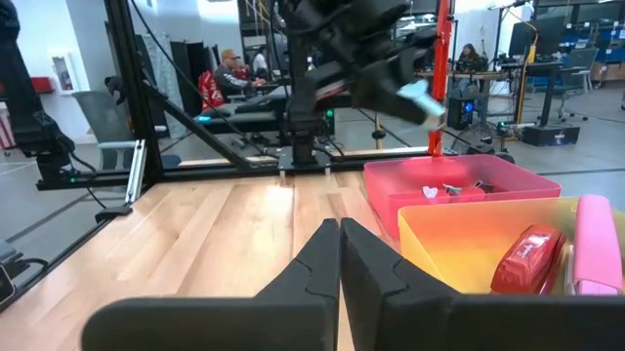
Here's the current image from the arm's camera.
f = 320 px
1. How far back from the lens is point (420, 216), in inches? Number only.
16.3
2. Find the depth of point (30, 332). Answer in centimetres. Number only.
32.8
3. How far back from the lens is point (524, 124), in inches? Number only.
147.1
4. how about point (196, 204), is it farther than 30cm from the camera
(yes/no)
yes
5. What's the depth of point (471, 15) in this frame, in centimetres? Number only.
453.4
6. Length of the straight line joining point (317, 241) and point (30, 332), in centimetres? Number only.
40.8
